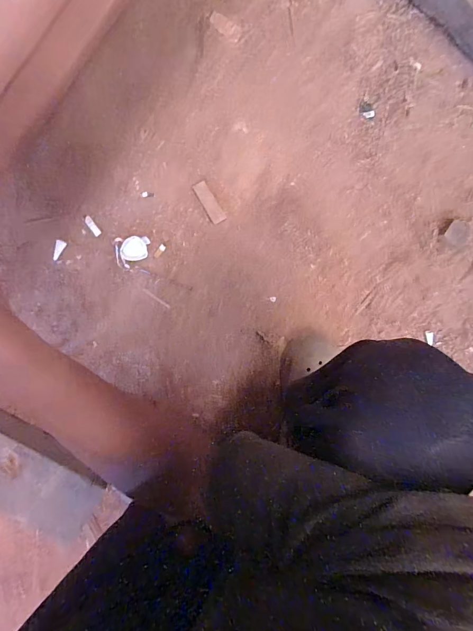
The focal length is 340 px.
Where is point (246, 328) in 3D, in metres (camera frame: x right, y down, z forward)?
(0.018, 0.024, 0.636)

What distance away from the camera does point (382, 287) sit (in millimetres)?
666

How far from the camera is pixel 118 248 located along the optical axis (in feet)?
1.930

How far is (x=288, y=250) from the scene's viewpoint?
0.636 m

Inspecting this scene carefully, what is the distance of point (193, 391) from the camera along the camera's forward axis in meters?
0.640

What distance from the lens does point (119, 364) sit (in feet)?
2.024

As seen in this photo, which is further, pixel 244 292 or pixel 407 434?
pixel 244 292

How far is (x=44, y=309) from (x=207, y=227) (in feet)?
1.043

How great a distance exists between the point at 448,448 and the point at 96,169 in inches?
24.39

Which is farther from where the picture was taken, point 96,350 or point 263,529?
point 96,350

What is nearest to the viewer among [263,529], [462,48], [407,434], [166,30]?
[407,434]

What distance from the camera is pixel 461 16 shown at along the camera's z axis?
0.572 m

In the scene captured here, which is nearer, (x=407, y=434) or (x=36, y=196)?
(x=407, y=434)

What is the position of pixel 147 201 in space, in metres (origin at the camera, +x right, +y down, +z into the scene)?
(-0.156, -0.199, 0.598)

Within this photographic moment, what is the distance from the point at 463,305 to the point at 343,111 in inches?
17.76

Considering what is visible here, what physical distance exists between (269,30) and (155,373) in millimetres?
635

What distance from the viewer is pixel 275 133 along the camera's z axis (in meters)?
0.612

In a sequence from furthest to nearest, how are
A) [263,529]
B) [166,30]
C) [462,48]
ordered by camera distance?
[462,48], [166,30], [263,529]

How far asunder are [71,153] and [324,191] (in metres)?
0.446

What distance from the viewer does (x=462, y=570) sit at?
0.594 feet

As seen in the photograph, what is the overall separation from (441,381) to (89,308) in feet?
1.781

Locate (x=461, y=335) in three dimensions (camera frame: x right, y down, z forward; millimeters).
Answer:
(465, 41, 703)

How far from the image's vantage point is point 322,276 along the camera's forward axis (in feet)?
2.143
